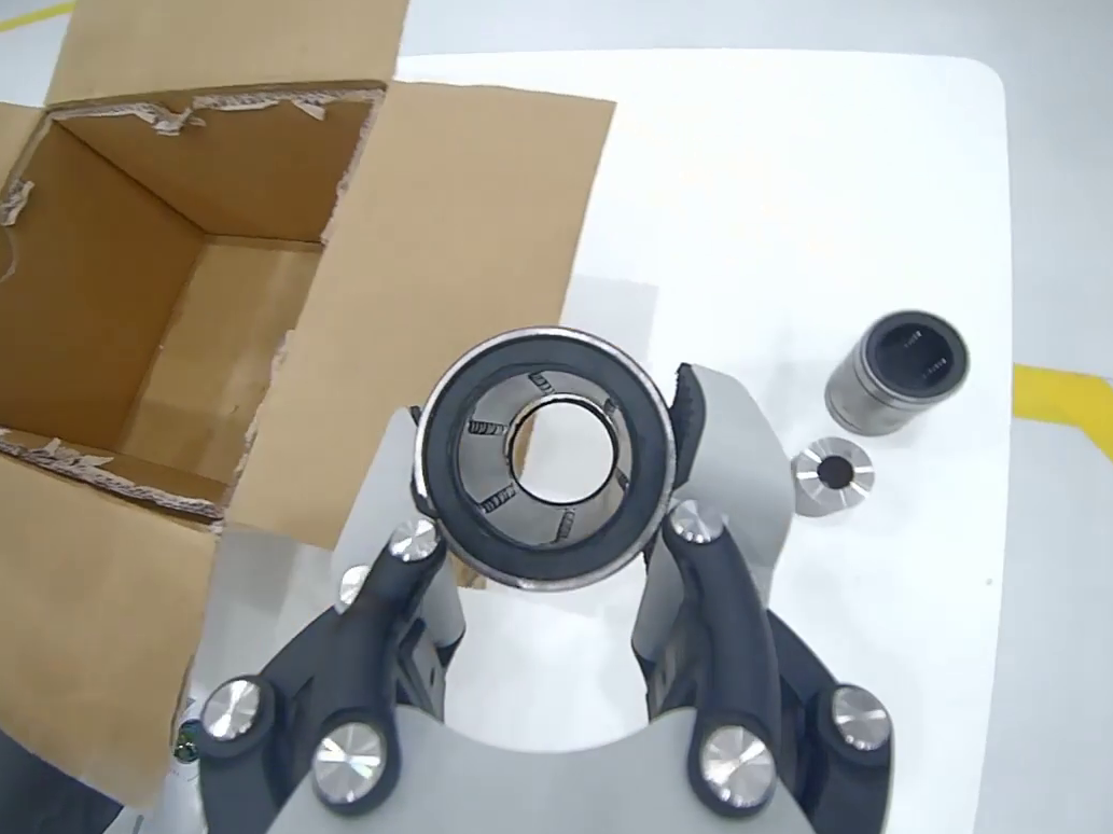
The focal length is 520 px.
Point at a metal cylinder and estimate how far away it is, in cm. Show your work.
Pixel: (907, 361)
Edge pixels: (831, 413), (956, 329)
Size in pixels = sqrt((956 - 831)^2 + (413 - 329)^2) = 151 px
Actual size ≈ 7.9 cm
Distance = focal length * actual size / size in pixels = 520 * 7.9 / 151 = 27.2 cm
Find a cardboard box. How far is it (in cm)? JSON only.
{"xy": [175, 294], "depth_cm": 45.8}
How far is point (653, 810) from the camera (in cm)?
5.4
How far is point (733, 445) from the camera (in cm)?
9.0
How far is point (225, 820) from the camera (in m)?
0.06
